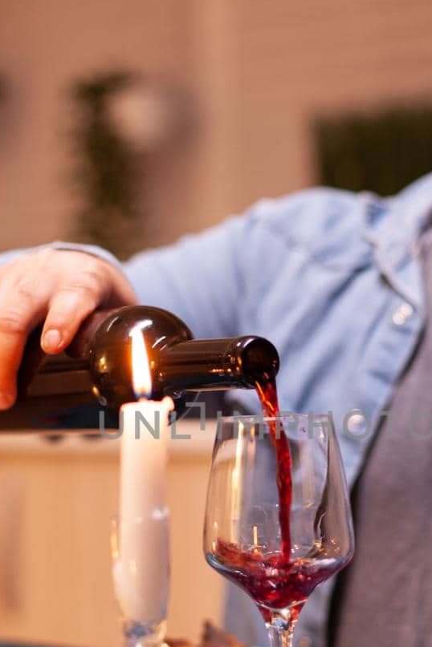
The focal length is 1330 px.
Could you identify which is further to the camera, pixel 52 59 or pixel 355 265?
pixel 52 59

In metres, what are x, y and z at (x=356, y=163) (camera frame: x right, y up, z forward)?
(0.38, 0.43, 3.61)

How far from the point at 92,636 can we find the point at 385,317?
4.53 feet

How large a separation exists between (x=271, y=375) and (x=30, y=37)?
4.00m

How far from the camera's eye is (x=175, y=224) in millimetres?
4209

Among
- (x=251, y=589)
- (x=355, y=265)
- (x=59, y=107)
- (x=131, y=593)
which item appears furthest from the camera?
(x=59, y=107)

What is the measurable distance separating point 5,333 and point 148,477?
513mm

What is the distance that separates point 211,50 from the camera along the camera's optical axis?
13.7 feet

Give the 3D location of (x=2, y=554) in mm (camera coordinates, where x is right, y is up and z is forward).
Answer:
(-484, -523, 3003)

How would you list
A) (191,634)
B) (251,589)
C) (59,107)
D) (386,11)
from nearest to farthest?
(251,589)
(191,634)
(386,11)
(59,107)

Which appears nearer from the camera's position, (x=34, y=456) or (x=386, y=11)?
(x=34, y=456)

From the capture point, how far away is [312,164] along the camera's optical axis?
3881mm

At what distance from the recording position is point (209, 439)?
2.76 metres

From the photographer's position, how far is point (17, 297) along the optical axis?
115cm

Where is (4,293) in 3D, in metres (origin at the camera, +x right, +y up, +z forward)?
(-0.18, 0.03, 1.17)

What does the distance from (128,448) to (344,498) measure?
20 cm

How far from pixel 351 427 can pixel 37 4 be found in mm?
3349

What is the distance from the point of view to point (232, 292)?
6.01 ft

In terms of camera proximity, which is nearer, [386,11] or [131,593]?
[131,593]

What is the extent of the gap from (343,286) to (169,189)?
2.51 metres

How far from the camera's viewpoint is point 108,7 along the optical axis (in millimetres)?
4461

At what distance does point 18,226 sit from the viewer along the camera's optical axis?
4701 millimetres

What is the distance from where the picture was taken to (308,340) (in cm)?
176
